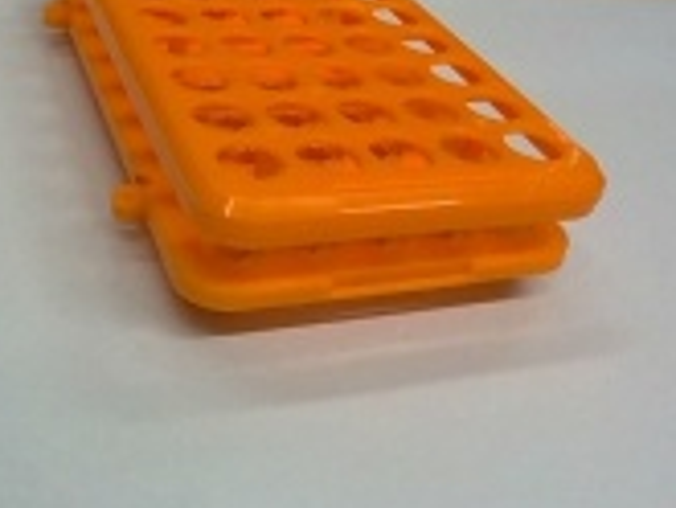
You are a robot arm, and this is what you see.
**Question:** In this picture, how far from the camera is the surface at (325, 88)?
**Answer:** Roughly 274 millimeters.

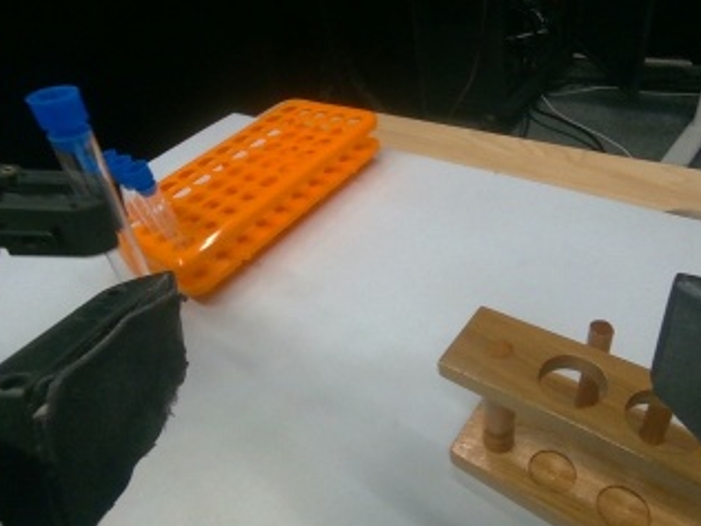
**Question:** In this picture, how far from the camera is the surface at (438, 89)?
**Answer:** Roughly 1568 millimeters.

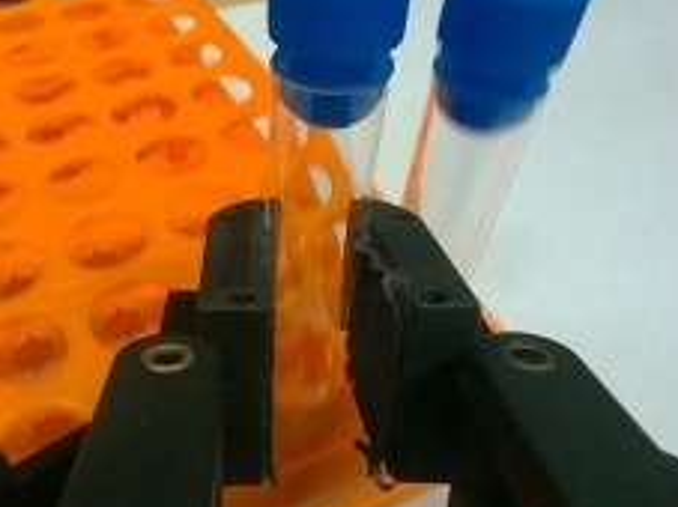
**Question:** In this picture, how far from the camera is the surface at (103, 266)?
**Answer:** Roughly 129 millimeters.

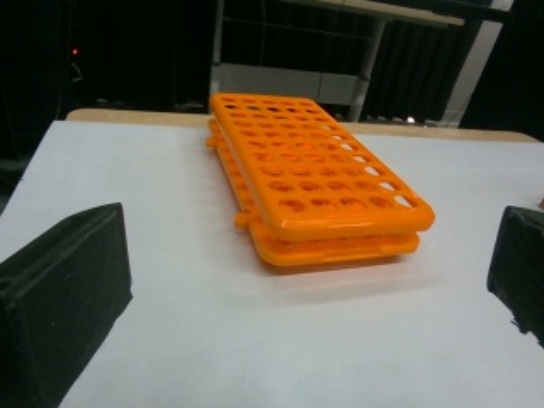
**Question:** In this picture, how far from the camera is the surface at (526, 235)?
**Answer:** Roughly 77 millimeters.

